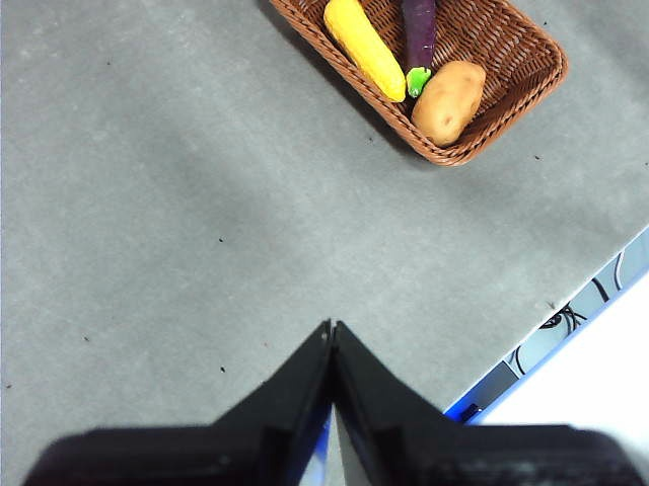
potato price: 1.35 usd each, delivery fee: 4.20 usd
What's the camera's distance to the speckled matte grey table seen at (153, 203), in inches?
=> 18.1
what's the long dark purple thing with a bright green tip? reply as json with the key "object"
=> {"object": "eggplant"}
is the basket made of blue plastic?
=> no, it's brown woven wicker.
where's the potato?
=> the potato is in the wicker basket, near the green end of the eggplant.
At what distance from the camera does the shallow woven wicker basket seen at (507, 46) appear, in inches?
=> 19.7
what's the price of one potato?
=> one potato costs 1.35 usd.
